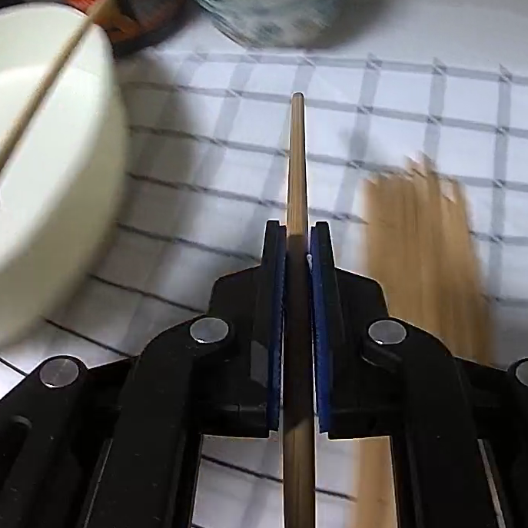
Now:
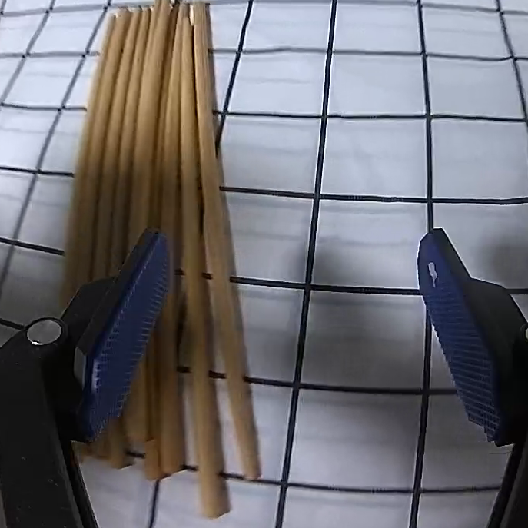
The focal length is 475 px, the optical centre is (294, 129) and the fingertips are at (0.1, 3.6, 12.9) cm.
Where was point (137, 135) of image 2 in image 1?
[424, 317]
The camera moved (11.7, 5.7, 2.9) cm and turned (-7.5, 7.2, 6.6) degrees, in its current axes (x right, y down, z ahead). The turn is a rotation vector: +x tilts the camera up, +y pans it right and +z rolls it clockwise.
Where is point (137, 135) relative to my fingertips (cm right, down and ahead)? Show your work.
Same point in image 1: (424, 317)
Lens distortion: too large to triangulate
Depth: about 21.7 cm
Right of the camera: about -7.5 cm
Down from the camera: about 0.3 cm
Offset = (right, down, depth) - fingertips = (-7.5, 0.3, 21.7) - (0.1, 3.6, 12.9) = (-7.6, -3.3, 8.8) cm
If I closed now, would that point be between the fingertips? no
